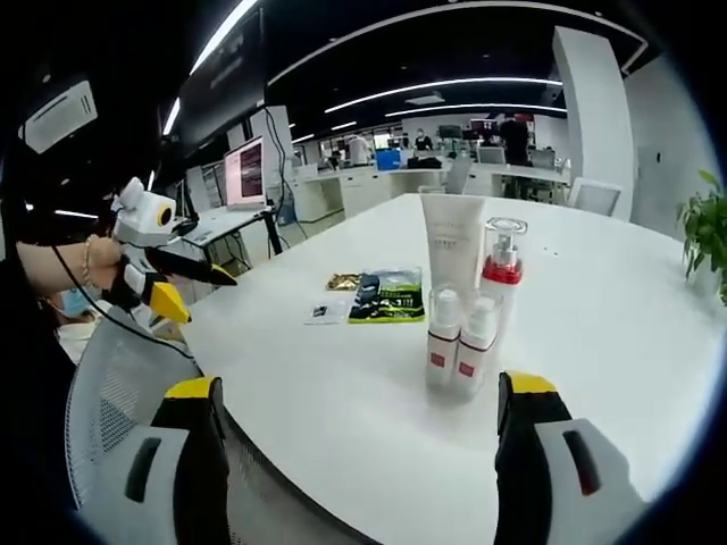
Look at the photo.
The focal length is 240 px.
- The red collar located at (500,273) — depth?
[a] 10.8 centimetres
[b] 18.4 centimetres
- b
- How much distance lies between the surface at (357,257) and the tall white tube located at (453,244), point to point?
[a] 38.1 centimetres
[b] 71.9 centimetres
- a
- Of the surface at (398,218) and the tall white tube located at (453,244), which has the smaller depth?
[a] the tall white tube located at (453,244)
[b] the surface at (398,218)
- a
- Guess how far the surface at (425,145) is from the lens.
[a] 491.3 centimetres
[b] 233.8 centimetres
- a
- Next, the distance between the red collar located at (500,273) and the surface at (398,218).
[a] 135.1 centimetres
[b] 66.3 centimetres
- b
